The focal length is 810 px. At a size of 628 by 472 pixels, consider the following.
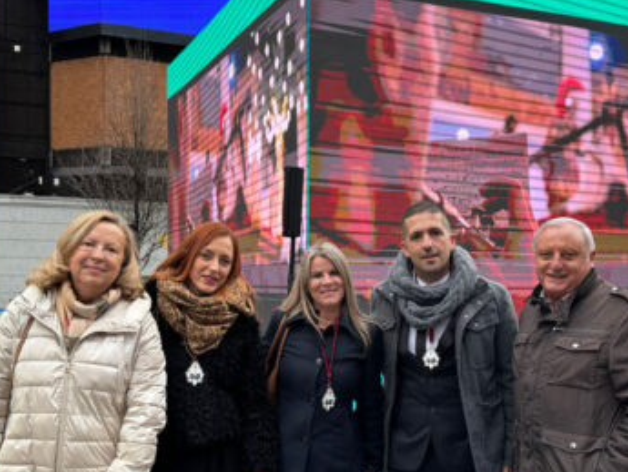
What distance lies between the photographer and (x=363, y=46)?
871 centimetres

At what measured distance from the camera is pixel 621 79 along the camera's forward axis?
10.1 metres

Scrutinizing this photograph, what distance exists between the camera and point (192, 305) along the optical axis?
313 cm

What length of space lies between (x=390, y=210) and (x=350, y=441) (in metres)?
5.53

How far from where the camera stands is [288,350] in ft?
11.1

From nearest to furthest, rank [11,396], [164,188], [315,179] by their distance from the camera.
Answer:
[11,396]
[315,179]
[164,188]

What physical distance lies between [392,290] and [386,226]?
5.12 metres

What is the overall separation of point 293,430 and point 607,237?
7645 mm

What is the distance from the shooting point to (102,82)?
29749 mm

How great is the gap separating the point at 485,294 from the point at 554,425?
67cm

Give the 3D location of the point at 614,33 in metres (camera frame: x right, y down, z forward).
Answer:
(3.71, -2.49, 10.11)

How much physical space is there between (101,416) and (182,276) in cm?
67

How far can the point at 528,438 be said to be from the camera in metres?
3.13

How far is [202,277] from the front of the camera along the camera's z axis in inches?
126

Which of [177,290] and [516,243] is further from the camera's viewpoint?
[516,243]

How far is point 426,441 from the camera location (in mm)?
3391

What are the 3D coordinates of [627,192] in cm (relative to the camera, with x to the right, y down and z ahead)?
(391, -54, 1008)

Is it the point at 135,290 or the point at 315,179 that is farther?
the point at 315,179

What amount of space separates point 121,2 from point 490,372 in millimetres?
29160

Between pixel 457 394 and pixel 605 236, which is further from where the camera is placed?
pixel 605 236

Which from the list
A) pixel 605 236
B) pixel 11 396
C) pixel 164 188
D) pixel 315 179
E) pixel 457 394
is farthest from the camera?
pixel 164 188

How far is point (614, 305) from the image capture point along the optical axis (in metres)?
3.00

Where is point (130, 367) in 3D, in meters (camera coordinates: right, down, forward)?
(-0.66, 0.47, 2.90)
